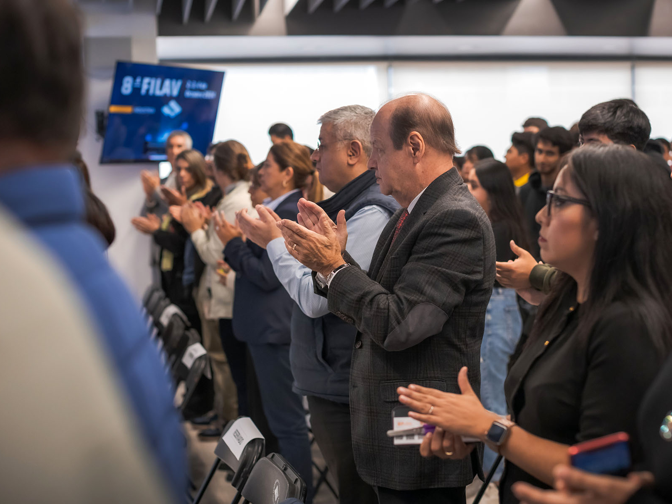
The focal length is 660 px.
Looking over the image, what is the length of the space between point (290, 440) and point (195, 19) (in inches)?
207

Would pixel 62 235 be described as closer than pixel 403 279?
Yes

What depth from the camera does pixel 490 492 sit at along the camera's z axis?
10.5 ft

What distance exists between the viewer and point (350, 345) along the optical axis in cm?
202

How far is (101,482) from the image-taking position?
1.59 ft

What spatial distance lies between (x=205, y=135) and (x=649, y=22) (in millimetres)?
5377

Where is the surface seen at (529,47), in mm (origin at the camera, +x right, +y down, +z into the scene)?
(2488, -2628, 8394)

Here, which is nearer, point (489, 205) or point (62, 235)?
point (62, 235)

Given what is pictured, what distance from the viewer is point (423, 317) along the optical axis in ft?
5.03

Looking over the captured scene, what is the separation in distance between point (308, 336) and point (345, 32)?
5839mm

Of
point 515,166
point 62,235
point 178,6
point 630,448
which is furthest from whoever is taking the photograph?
point 178,6

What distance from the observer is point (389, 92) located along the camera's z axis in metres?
8.89

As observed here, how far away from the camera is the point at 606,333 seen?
111cm

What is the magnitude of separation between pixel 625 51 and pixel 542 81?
1.15 metres

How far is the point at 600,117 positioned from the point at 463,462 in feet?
4.30

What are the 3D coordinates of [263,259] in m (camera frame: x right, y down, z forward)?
(-0.33, 0.03, 2.97)

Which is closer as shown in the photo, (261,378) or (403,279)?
(403,279)

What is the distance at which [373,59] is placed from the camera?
28.9 ft

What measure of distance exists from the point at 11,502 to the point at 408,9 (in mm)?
7449

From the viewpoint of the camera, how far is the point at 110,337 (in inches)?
22.5

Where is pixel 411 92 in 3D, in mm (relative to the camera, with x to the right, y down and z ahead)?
(202, -427, 1758)

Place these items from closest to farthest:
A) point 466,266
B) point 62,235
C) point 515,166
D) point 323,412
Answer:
point 62,235
point 466,266
point 323,412
point 515,166

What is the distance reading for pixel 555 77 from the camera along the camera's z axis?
9.25 m
